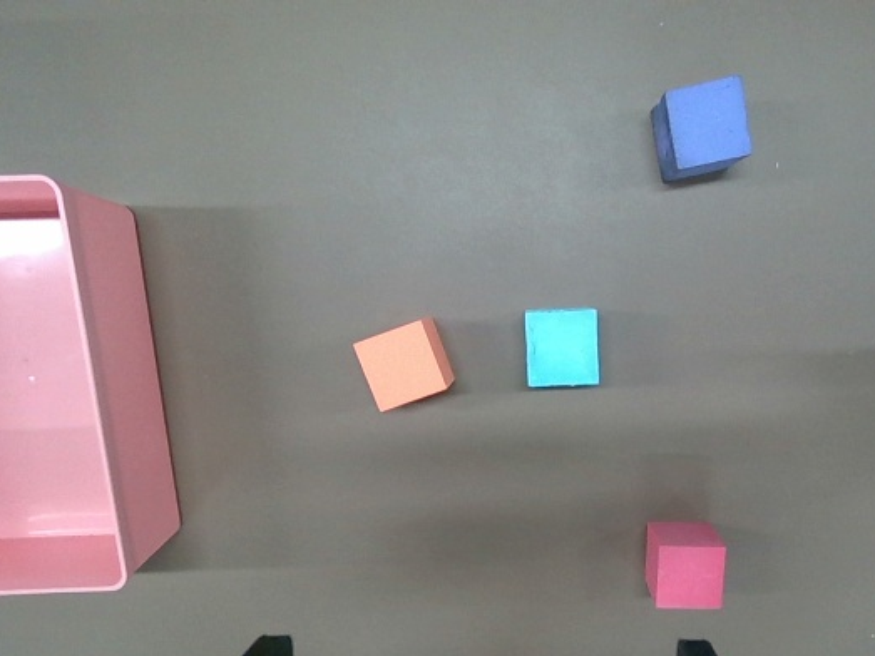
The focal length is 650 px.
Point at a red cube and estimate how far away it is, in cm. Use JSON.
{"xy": [686, 564], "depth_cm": 56.0}
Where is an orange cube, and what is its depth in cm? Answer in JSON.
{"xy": [402, 362], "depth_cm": 52.7}
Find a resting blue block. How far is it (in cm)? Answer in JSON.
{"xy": [561, 347], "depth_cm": 52.9}
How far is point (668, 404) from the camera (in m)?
0.595
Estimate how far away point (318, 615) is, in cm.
63.6
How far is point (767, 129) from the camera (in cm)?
54.9
